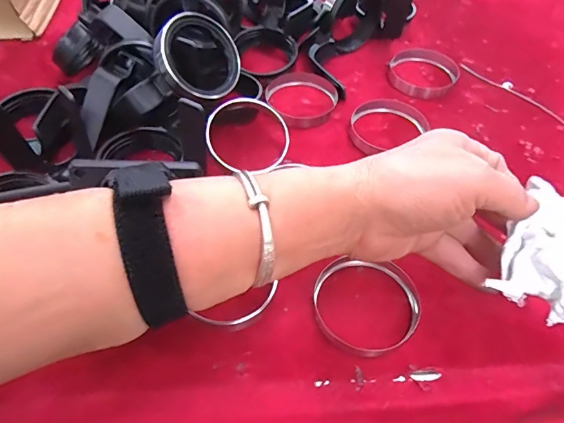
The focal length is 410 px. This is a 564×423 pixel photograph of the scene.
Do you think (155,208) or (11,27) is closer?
(155,208)

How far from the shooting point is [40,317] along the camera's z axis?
15.6 centimetres

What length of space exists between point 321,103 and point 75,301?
320 mm

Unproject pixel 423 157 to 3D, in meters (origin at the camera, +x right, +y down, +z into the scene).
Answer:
(0.067, -0.025, 0.197)

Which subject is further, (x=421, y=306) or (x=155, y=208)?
(x=421, y=306)

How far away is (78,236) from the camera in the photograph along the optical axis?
0.529ft

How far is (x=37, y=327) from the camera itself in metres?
0.158

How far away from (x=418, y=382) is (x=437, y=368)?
0.016m

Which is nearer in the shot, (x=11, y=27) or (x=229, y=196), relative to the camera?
(x=229, y=196)

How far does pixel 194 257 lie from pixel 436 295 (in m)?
0.186

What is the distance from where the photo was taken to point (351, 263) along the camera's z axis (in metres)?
0.301

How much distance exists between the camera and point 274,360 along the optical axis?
258 millimetres

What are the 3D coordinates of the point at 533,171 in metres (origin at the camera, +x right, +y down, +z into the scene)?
(0.229, -0.036, 0.377)

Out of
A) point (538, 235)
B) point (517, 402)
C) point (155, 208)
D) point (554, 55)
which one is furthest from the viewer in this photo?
point (554, 55)

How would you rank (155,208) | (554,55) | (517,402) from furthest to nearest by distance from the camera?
(554,55) > (517,402) > (155,208)

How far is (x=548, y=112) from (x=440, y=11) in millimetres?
203

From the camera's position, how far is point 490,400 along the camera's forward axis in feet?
0.806

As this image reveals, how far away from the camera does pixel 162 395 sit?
0.244m

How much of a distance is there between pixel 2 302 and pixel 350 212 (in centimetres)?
14.8

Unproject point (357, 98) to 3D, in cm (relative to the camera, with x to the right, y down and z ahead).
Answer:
(7.8, -11.6, 43.0)

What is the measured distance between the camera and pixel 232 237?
179 mm

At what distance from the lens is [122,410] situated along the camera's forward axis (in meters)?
0.238

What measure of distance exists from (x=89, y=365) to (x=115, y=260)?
0.421ft
